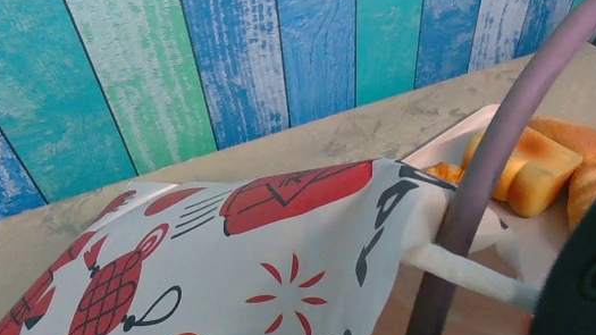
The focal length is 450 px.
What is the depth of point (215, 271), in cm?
14.4
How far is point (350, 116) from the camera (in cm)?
55.9
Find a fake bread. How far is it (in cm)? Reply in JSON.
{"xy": [539, 166], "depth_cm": 41.1}
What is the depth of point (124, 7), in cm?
39.6
